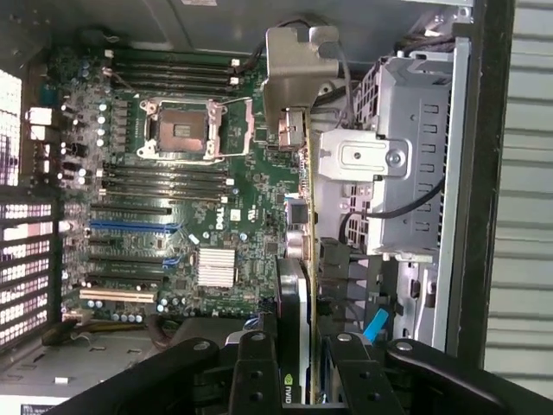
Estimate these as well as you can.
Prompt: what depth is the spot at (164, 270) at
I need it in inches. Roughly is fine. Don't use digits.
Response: Sixteen inches.

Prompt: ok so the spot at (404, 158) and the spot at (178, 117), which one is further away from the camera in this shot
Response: The spot at (178, 117).

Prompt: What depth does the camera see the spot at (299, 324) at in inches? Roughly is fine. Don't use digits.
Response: Five inches.

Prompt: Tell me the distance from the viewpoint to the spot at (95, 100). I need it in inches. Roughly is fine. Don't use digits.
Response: Sixteen inches.

